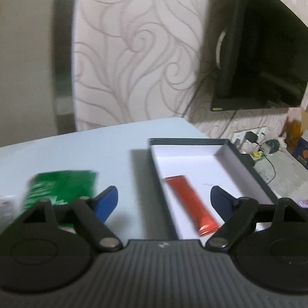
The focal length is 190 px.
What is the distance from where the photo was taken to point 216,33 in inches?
20.55

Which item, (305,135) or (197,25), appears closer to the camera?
(197,25)

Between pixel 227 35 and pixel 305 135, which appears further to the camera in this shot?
pixel 305 135

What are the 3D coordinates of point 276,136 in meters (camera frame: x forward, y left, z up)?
(1.165, -0.911, 0.124)

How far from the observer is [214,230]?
0.224m

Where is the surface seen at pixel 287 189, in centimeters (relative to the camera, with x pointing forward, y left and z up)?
(81.8, -73.8, -21.2)

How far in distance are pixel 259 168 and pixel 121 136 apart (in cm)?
88.9

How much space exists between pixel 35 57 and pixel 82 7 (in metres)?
0.172

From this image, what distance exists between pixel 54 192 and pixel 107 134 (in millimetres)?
248

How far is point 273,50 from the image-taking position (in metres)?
0.567

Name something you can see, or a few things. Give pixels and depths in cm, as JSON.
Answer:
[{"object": "TV", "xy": [264, 72], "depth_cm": 61.7}, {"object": "green bag", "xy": [62, 188], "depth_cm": 18.5}]

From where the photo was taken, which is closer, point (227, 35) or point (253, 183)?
point (253, 183)

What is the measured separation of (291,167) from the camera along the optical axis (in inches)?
38.50

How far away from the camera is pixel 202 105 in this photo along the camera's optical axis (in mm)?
688

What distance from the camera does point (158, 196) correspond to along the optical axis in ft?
0.915

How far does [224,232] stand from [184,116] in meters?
0.647

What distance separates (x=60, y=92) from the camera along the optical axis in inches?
15.36

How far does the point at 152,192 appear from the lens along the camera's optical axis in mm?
285
